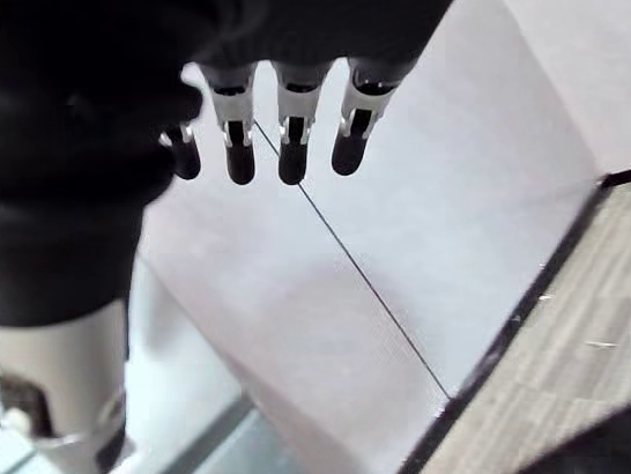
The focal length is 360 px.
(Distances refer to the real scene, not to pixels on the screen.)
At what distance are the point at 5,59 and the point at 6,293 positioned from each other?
0.04 m

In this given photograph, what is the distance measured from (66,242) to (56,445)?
0.05 m

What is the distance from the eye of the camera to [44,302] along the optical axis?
0.06m

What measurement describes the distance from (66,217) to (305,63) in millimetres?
60

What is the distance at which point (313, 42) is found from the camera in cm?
7.5

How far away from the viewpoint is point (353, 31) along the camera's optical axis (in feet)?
0.25

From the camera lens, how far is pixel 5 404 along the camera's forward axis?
7.0cm

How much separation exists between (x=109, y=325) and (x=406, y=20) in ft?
0.29

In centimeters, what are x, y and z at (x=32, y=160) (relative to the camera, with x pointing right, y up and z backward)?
(-3.9, 1.1, -4.8)

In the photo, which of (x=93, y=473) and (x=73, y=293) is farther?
(x=93, y=473)

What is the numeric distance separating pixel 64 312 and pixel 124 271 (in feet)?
0.04

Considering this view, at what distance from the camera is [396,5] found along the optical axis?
74 millimetres

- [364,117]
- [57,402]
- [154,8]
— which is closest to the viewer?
[154,8]

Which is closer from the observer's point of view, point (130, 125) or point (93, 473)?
point (130, 125)

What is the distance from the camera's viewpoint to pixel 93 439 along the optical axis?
8.1 cm

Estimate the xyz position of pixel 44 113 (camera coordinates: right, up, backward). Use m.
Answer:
(-0.035, 0.016, -0.045)

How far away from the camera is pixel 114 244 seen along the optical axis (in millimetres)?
63

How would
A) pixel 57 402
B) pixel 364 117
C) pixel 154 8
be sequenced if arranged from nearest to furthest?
pixel 154 8, pixel 57 402, pixel 364 117

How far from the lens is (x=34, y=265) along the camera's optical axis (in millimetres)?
56

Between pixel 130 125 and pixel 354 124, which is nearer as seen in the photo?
pixel 130 125

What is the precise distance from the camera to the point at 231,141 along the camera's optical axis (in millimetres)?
169

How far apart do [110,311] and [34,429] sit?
0.110 ft

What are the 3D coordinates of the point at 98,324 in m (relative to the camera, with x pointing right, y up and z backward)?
(-0.043, -0.017, -0.069)
